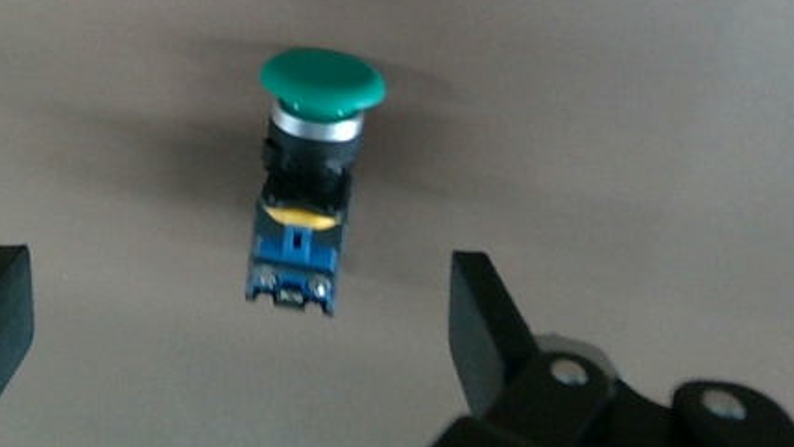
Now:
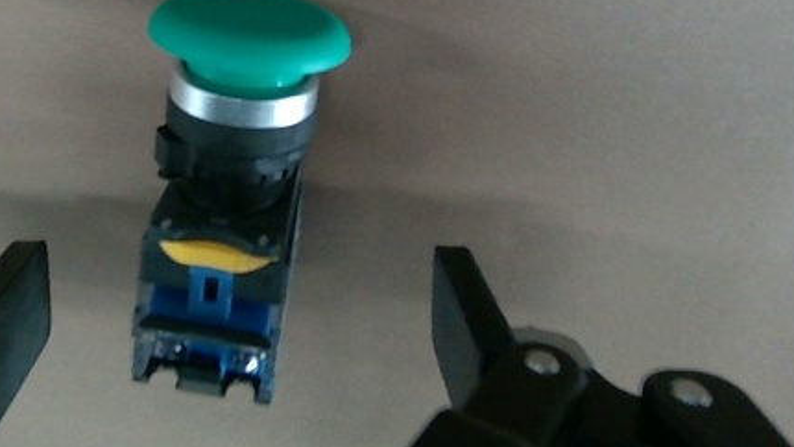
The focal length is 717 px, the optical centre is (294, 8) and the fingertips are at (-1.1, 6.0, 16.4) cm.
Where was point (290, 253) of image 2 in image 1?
[346, 218]
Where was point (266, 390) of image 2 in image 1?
[330, 308]
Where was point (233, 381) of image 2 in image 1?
[309, 301]
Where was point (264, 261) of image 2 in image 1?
[331, 222]
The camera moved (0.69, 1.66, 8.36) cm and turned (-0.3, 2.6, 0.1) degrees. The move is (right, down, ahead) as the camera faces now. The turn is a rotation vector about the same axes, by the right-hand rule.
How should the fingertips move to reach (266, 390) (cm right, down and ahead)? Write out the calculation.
Same point in image 1: (330, 308)
Lens distortion: small
Without the rotation = (330, 308) rotated by (0.3, -2.6, -0.1) degrees = (298, 303)
Shift in y = 303 - 390 = -87 px
Pixels from centre = 303 - 8 = 295 px
Depth = (focal length · move down - pixels from centre · move ahead) / shift = (717 · 1.66 - 295 · 8.36) / (-87) = (1190.22 - 2466.2) / (-87) = -1275.98 / (-87) = 14.7 cm
Right of the camera = (x - centre x) · depth / focal length = (266 - 294) · 14.7 / 717 = -0.6 cm
Down from the camera = (y - centre y) · depth / focal length = (390 - 8) · 14.7 / 717 = 7.8 cm
From the fingertips = (right, down, depth) - fingertips = (-0.6, 7.8, 14.7) - (-1.1, 6.0, 16.4) = (0.5, 1.8, -1.7) cm
Between the fingers? maybe
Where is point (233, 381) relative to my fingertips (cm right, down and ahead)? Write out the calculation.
Same point in image 1: (309, 301)
Lens distortion: small
Without the rotation = (309, 301) rotated by (0.3, -2.6, -0.1) degrees = (277, 297)
Shift in y = 297 - 381 = -84 px
Pixels from centre = 297 - 8 = 289 px
Depth = (focal length · move down - pixels from centre · move ahead) / shift = (717 · 1.66 - 289 · 8.36) / (-84) = (1190.22 - 2416.04) / (-84) = -1225.82 / (-84) = 14.6 cm
Right of the camera = (x - centre x) · depth / focal length = (233 - 294) · 14.6 / 717 = -1.2 cm
Down from the camera = (y - centre y) · depth / focal length = (381 - 8) · 14.6 / 717 = 7.6 cm
From the fingertips = (right, down, depth) - fingertips = (-1.2, 7.6, 14.6) - (-1.1, 6.0, 16.4) = (-0.1, 1.6, -1.8) cm
Between the fingers? maybe
